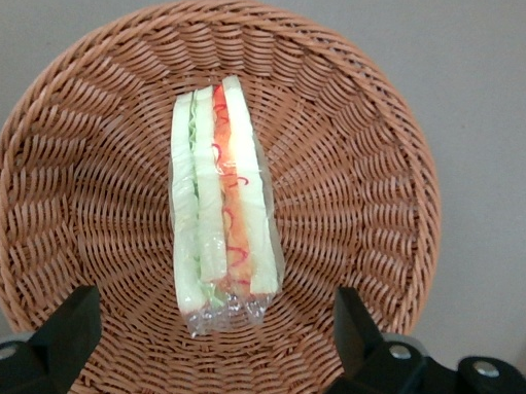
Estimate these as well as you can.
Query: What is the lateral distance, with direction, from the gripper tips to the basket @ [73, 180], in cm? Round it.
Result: left by 12 centimetres
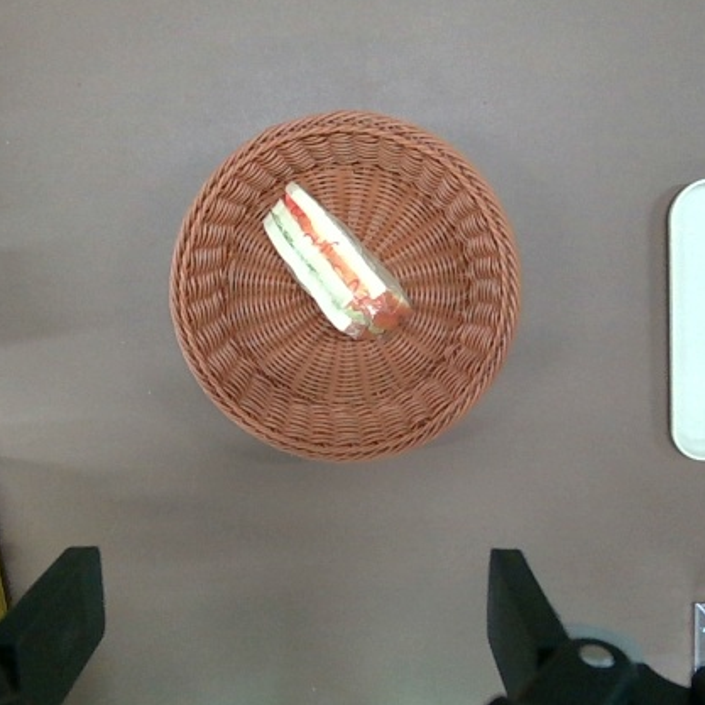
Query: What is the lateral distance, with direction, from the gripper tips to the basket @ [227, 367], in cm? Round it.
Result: left by 9 centimetres
